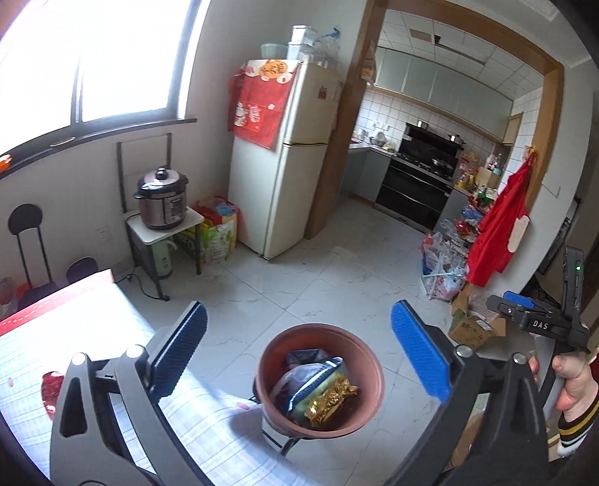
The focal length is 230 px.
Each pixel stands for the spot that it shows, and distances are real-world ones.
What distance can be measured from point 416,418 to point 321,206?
1.726 meters

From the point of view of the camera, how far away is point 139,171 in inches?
42.18

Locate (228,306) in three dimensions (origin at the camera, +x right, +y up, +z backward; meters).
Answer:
(-0.422, -0.395, -1.285)

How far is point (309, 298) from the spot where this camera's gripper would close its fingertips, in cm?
141.1

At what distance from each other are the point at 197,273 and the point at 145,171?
74.7 cm

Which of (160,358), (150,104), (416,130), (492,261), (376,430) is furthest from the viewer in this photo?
(416,130)

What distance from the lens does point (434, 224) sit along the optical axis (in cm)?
270.1

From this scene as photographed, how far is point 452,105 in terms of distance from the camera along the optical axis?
7.014 ft

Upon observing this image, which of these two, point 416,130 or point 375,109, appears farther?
point 375,109

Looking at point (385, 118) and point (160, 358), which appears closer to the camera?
point (160, 358)

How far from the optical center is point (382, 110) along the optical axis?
9.659 feet

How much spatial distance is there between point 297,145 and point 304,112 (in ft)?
0.685

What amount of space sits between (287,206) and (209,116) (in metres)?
0.837

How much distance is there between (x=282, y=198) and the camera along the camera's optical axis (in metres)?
1.446

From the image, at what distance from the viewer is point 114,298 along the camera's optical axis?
0.356 m

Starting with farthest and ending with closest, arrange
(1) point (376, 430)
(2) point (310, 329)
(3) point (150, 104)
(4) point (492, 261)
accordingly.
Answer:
(4) point (492, 261) → (3) point (150, 104) → (1) point (376, 430) → (2) point (310, 329)

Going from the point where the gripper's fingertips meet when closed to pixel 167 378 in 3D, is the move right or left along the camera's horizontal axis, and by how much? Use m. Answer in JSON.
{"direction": "left", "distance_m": 0.050}

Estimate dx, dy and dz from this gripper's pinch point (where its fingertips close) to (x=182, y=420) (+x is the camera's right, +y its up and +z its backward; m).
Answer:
(-0.163, -0.216, -0.082)

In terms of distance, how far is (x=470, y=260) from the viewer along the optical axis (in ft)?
5.009

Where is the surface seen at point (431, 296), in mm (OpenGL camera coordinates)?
(1141, -490, -1723)

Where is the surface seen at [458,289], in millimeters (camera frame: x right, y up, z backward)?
(1355, -422, -1599)

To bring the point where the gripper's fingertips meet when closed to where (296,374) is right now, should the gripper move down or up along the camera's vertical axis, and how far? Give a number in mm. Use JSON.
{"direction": "down", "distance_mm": 244}

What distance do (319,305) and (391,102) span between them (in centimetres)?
309.8

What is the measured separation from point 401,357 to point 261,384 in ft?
3.947

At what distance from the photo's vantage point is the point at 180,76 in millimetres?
1050

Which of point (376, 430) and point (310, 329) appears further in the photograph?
point (376, 430)

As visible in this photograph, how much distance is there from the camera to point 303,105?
1139mm
